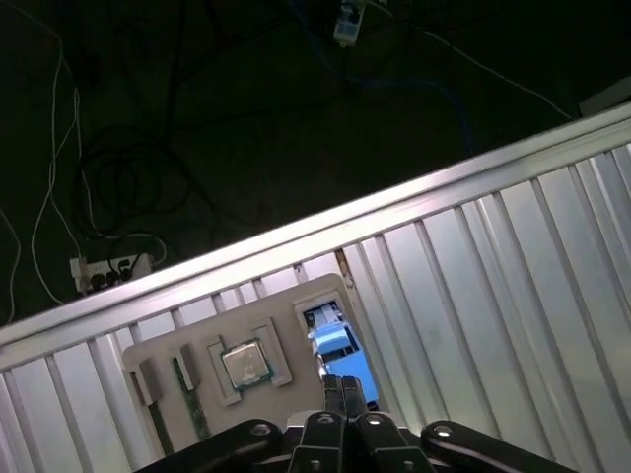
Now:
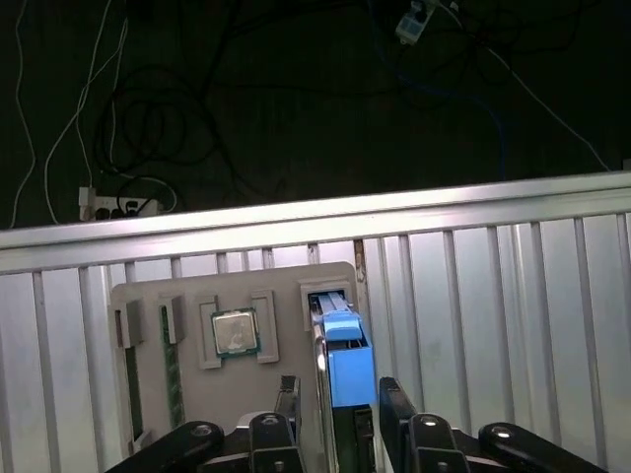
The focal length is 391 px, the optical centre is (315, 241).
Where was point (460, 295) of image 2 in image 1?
[445, 276]
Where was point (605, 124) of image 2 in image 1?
[553, 74]
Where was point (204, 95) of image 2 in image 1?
[167, 141]
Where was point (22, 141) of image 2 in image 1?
[3, 229]
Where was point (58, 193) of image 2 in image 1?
[50, 270]
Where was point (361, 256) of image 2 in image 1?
[345, 264]
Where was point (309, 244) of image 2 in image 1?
[294, 266]
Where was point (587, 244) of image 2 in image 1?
[548, 200]
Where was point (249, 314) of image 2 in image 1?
[255, 344]
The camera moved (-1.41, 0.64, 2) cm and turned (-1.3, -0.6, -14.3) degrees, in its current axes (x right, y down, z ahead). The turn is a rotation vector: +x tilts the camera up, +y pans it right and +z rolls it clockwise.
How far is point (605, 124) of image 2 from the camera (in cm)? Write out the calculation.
Same point in image 1: (553, 74)
Lens distortion: small
Without the rotation = (553, 74) rotated by (1.3, 0.6, 14.3) degrees = (596, 128)
Parallax in x = 596 − 605 = -9 px, too small to triangulate
Estimated depth ≈ 118.6 cm
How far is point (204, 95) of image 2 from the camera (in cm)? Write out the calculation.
Same point in image 1: (167, 141)
Lens distortion: small
Without the rotation = (167, 141) rotated by (1.3, 0.6, 14.3) degrees = (201, 99)
Parallax in y = 99 − 95 = 4 px, too small to triangulate
Estimated depth ≈ 115.9 cm
